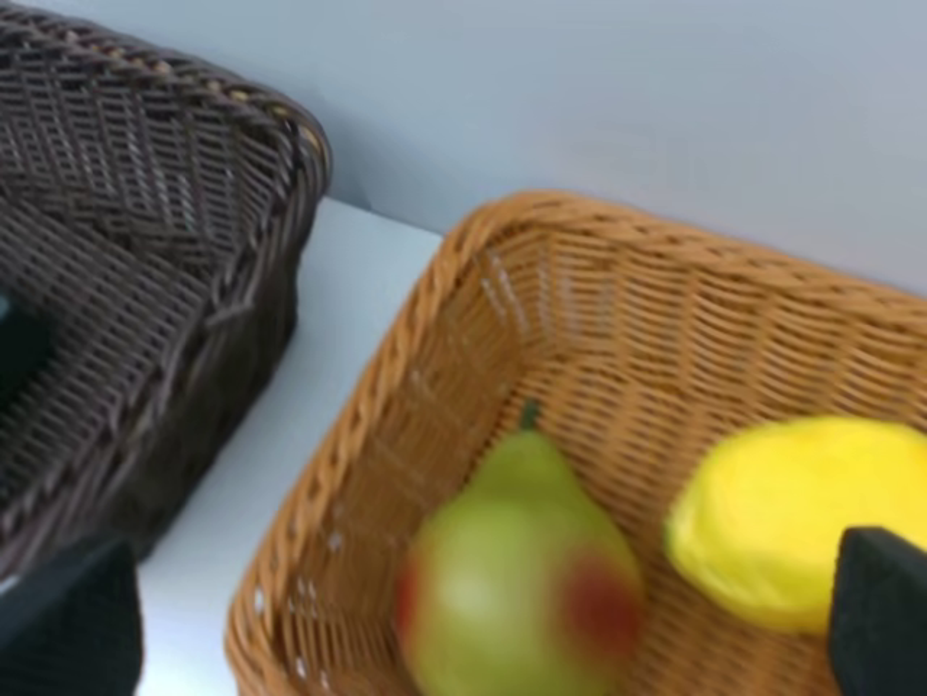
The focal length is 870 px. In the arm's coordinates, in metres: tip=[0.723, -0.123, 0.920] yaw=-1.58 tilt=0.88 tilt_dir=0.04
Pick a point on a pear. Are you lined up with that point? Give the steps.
Pear: pixel (522, 567)
Going straight down, the gripper lands at: (508, 690)
Gap right in the image ~ 0.005 m
Gap up in the image ~ 0.028 m
Image right, in the arm's axes = (cos(yaw), sin(yaw)) = (cos(-1.58), sin(-1.58)) = (-0.009, -1.000)
Image up, in the arm's axes = (-sin(yaw), cos(yaw)) = (1.000, -0.009)
Move = gap right * image right + gap up * image up = 0.005 * (-0.009, -1.000) + 0.028 * (1.000, -0.009) = (0.028, -0.005) m
New position = tip + move = (0.723, -0.123) + (0.028, -0.005) = (0.751, -0.128) m
Distance to move = sqrt(0.028**2 + (-0.005)**2) = 0.028 m
Lined up (within 0.02 m)? 0.028 >= 0.02, so no
